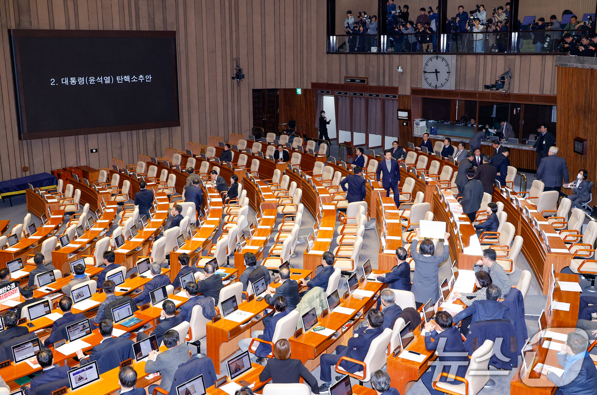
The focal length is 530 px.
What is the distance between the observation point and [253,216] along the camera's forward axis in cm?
1417

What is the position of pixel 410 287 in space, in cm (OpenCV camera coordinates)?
(161, 130, 767)

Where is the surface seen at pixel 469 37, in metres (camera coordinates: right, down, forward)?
(5.43, -5.07, 16.94)

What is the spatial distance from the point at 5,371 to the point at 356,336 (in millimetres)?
4119

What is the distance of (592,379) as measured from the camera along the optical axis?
15.8ft

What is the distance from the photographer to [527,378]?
500 cm

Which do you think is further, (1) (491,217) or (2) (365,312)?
(1) (491,217)

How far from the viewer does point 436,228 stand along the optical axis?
775 cm

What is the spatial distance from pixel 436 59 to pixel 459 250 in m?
11.1

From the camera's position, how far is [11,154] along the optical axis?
1759cm

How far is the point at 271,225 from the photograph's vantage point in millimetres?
11000

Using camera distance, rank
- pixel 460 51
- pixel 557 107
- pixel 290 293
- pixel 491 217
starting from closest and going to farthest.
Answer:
pixel 290 293 → pixel 491 217 → pixel 557 107 → pixel 460 51

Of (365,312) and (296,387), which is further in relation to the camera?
(365,312)

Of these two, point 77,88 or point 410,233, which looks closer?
point 410,233

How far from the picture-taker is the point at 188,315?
7148 mm

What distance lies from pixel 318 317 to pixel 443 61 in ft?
43.5

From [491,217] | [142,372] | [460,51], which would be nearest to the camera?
[142,372]

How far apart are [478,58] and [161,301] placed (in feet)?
43.3

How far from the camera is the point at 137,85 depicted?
19188mm

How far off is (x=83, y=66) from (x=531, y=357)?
1693 centimetres

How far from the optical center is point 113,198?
50.1 ft

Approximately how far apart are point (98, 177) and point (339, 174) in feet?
27.3

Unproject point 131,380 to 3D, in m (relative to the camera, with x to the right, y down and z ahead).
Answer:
(-1.61, 1.76, 5.13)
